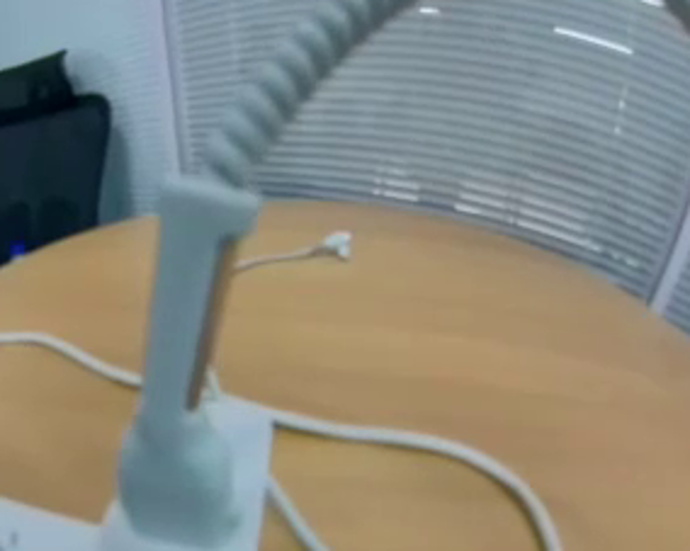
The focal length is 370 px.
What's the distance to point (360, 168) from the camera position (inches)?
31.6 in.
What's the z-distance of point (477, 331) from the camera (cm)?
35.0 cm.
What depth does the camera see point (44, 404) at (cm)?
16.4 cm.
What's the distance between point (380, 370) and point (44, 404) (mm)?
229 mm.
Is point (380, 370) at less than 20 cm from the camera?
No.
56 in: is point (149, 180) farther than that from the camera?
No.
